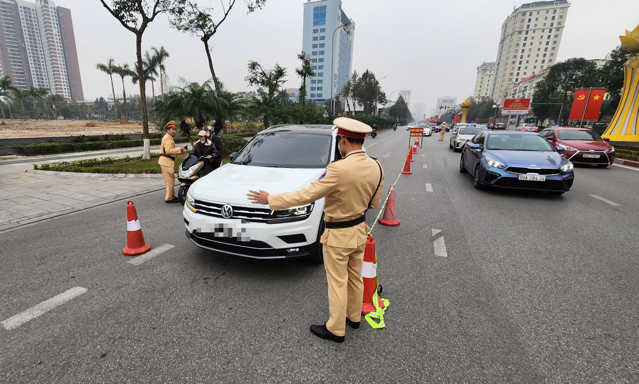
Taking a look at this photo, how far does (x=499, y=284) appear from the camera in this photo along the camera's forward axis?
10.5 feet

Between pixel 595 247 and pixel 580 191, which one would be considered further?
pixel 580 191

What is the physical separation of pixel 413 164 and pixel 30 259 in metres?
11.6

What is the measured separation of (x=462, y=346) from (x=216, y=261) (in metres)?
2.81

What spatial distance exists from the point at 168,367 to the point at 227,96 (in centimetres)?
1263

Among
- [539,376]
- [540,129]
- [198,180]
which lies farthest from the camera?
[540,129]

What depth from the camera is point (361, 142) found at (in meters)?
2.15

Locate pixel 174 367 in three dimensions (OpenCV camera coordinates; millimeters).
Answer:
(-1057, 1281, 2104)

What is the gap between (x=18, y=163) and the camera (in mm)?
11945

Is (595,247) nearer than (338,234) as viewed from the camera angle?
No

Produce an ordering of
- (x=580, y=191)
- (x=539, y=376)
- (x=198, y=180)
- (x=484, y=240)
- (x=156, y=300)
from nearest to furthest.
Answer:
(x=539, y=376), (x=156, y=300), (x=198, y=180), (x=484, y=240), (x=580, y=191)

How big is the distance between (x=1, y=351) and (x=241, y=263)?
6.69 ft

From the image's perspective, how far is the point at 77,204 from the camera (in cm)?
617

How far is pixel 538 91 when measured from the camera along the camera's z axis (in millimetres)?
68062

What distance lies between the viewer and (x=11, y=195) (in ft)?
22.5

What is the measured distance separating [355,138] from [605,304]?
304 centimetres

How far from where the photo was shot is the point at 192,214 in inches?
128

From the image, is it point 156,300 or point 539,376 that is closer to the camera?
point 539,376

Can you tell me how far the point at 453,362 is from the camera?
2.16 metres

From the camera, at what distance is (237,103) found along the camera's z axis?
13445 mm

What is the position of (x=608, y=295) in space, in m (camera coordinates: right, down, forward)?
(2.98, 1.07, 2.98)

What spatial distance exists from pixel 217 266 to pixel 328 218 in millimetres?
1991

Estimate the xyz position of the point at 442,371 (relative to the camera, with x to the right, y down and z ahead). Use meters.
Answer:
(0.89, 1.29, 2.09)
